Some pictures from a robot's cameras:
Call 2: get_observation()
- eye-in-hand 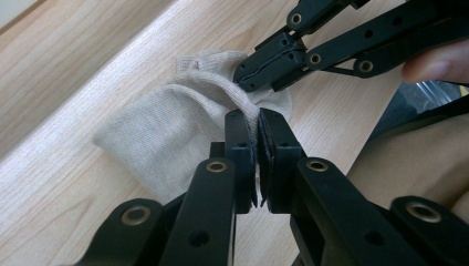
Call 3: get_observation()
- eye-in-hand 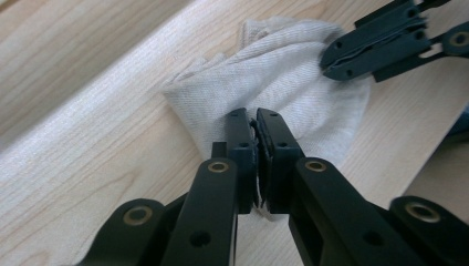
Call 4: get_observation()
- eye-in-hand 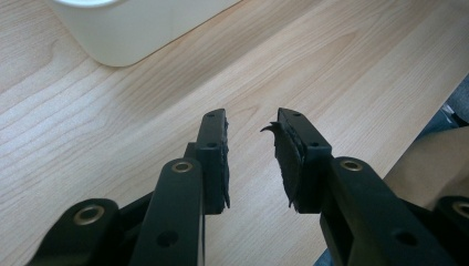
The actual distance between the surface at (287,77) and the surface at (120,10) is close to 6 inches.
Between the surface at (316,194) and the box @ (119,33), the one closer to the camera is the surface at (316,194).
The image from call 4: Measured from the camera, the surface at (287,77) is 9 inches away.
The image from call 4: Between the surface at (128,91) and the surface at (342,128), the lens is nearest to the surface at (128,91).
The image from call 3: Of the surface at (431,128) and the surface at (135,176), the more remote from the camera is the surface at (431,128).
